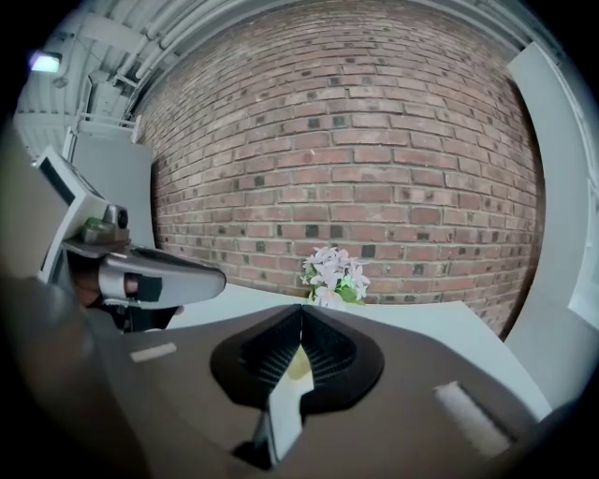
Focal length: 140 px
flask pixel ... flask not visible
sensor-to-point at (195,143) distance ... 19.9 inches
